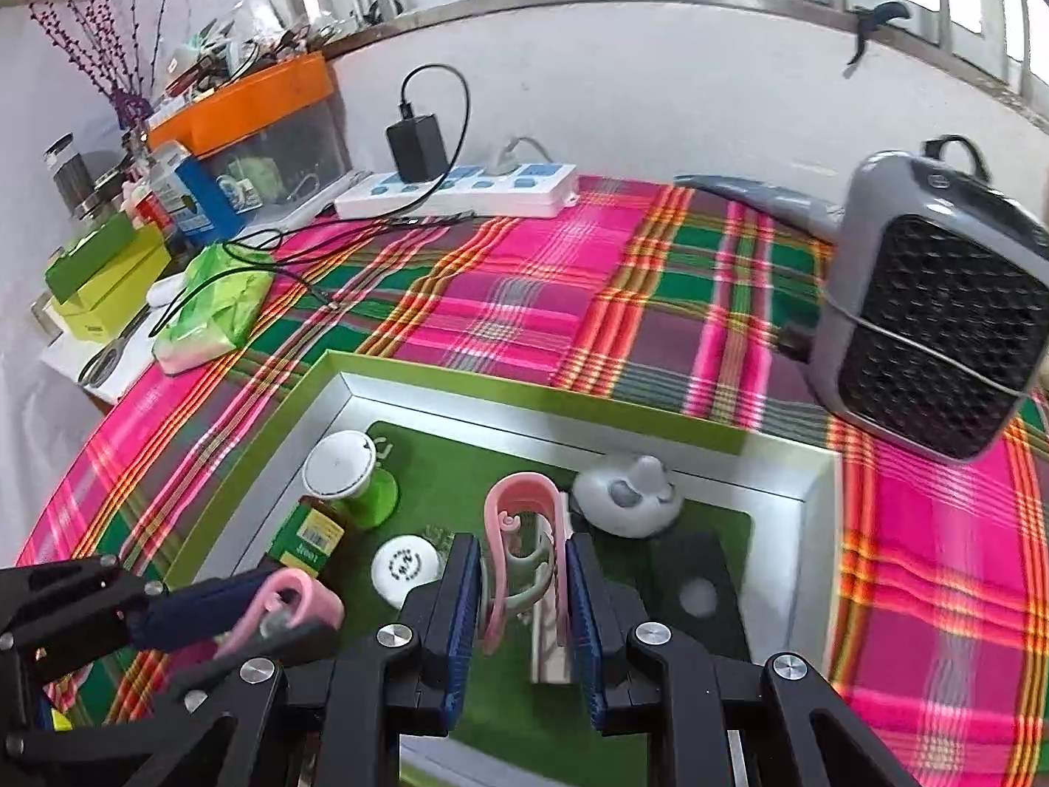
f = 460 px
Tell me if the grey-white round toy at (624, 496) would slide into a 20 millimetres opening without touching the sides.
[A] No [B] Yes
[A] No
